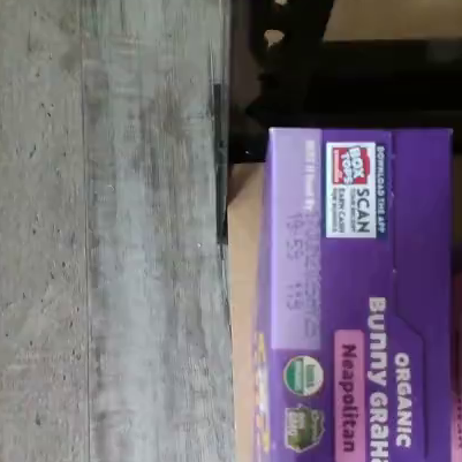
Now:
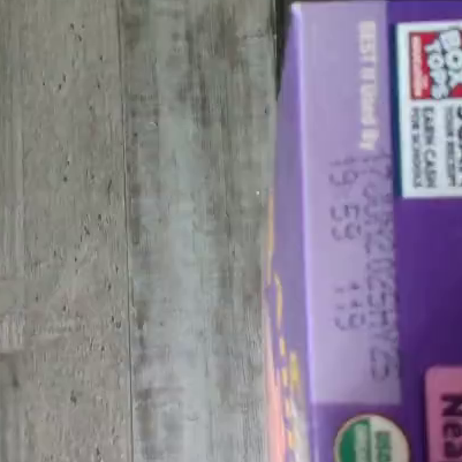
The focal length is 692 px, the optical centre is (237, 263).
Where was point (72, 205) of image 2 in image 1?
[39, 254]
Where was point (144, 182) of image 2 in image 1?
[103, 235]
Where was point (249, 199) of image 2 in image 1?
[191, 251]
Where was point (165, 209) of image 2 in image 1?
[120, 258]
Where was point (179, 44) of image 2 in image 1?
[133, 122]
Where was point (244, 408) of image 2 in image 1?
[187, 426]
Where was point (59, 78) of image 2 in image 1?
[30, 147]
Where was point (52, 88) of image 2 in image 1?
[24, 155]
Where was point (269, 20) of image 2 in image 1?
[208, 105]
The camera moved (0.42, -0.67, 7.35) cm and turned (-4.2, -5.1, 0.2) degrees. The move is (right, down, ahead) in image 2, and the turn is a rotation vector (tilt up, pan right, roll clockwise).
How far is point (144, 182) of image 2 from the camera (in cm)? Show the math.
Match in image 1: (103, 235)
Lens distortion: small
With the camera's turn undone = (103, 235) rotated by (4.2, 5.1, -0.2) degrees = (165, 185)
Shift in x = 165 − 144 = 21 px
Pixels from centre = 165 − 237 = -72 px
Depth = (focal length × move right − pixels from centre × move ahead) / shift = (692 × 0.42 − (-72) × 7.35) / 21 = (290.64 − (-529.2)) / 21 = 819.84 / 21 = 39.0 cm
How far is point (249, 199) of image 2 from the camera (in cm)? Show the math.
Match in image 1: (191, 251)
Lens distortion: small
With the camera's turn undone = (191, 251) rotated by (4.2, 5.1, -0.2) degrees = (253, 200)
Shift in x = 253 − 249 = 4 px, too small to triangulate
Depth by eye ≈ 37.8 cm
